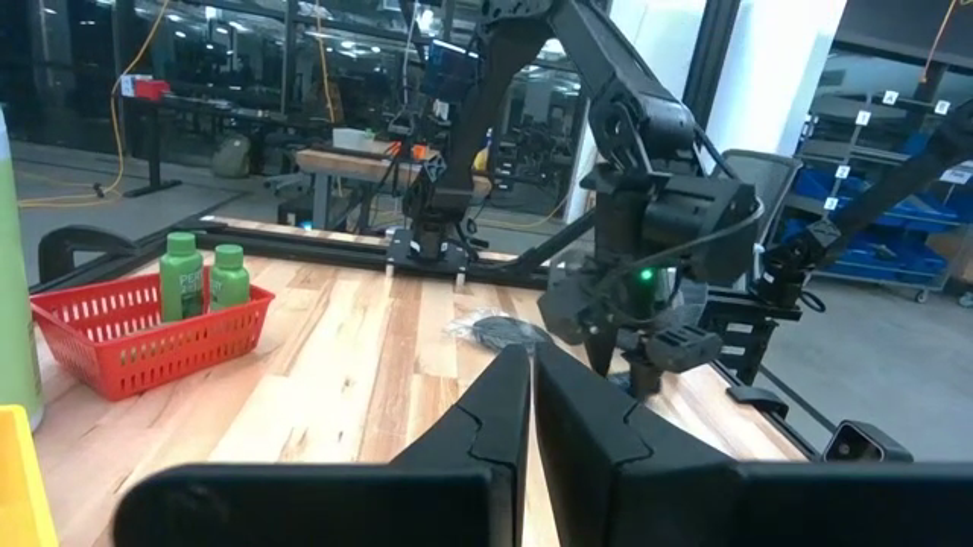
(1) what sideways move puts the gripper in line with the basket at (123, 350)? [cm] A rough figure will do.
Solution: left: 28 cm
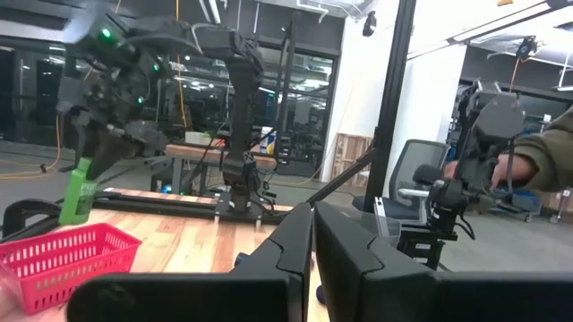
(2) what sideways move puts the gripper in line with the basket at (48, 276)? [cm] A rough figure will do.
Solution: left: 30 cm
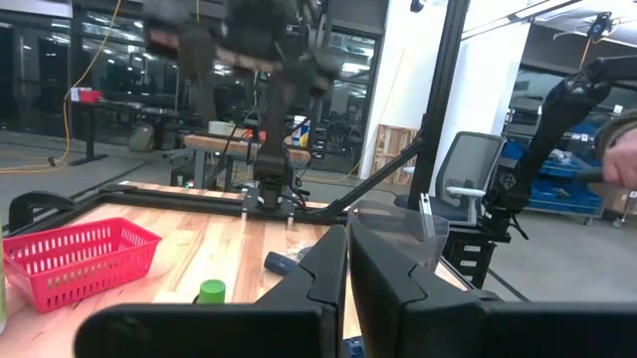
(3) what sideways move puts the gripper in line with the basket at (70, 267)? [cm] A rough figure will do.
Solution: left: 29 cm
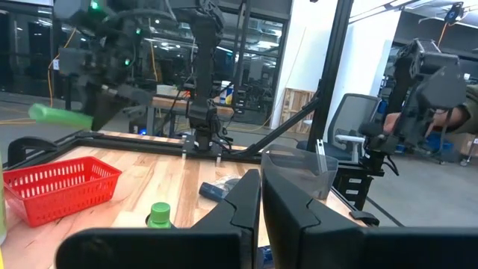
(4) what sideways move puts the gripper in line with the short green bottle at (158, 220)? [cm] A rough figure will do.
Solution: left: 11 cm
